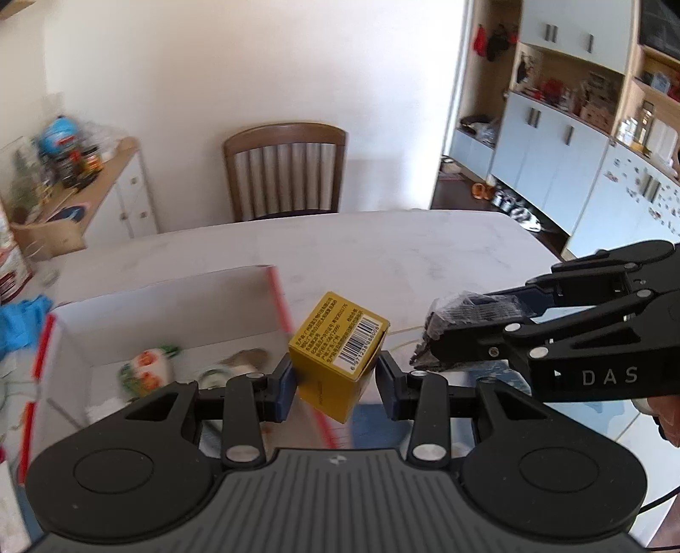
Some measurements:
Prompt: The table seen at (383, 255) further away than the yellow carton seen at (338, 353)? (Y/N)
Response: Y

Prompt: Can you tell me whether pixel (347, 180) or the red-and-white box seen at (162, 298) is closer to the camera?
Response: The red-and-white box seen at (162, 298)

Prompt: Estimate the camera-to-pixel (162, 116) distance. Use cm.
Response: 89.1 centimetres

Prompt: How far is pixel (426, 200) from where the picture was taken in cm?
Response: 153.5 centimetres

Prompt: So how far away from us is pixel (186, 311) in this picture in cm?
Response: 33.0 centimetres

